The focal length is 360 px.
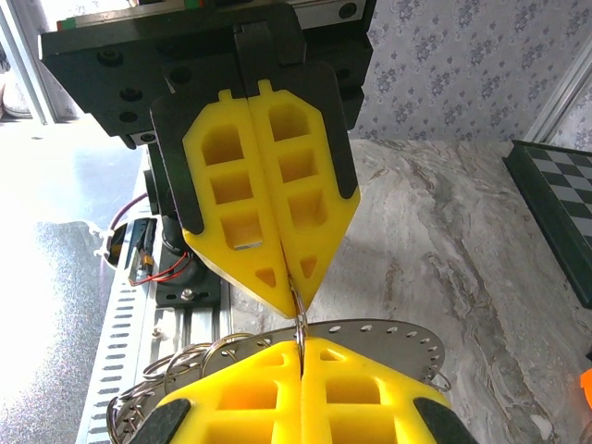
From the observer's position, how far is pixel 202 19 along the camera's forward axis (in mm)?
103

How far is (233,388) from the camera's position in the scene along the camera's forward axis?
7.1cm

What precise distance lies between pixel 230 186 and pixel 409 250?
0.435 meters

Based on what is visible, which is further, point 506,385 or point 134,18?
point 506,385

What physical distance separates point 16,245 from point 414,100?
708mm

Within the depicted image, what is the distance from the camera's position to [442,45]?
2.174ft

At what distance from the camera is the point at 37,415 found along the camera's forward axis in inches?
12.03

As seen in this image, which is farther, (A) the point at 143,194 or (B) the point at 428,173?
(B) the point at 428,173

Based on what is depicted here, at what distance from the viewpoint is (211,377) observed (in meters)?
0.072

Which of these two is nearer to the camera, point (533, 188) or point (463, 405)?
point (463, 405)

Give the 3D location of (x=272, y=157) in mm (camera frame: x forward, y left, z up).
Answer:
(101, 7, 18)

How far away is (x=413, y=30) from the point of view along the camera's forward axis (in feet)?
2.078

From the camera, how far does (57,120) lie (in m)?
0.620

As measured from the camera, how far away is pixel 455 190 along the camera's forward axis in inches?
24.33

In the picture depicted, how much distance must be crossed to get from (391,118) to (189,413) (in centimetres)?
76.9

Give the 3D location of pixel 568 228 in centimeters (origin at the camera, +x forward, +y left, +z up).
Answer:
(51.8, -39.3, -0.8)

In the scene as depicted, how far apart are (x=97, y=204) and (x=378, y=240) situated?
391mm
